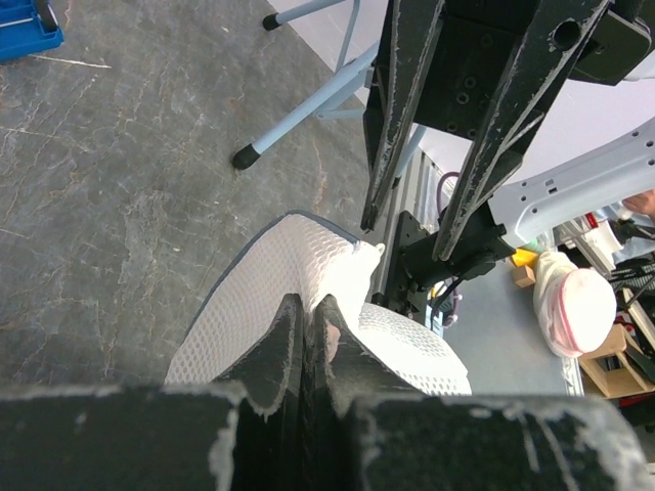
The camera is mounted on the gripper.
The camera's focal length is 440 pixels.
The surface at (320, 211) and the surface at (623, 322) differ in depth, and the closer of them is the surface at (320, 211).
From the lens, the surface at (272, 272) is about 17.2 cm away.
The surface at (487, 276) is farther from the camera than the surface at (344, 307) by 65.6 cm.
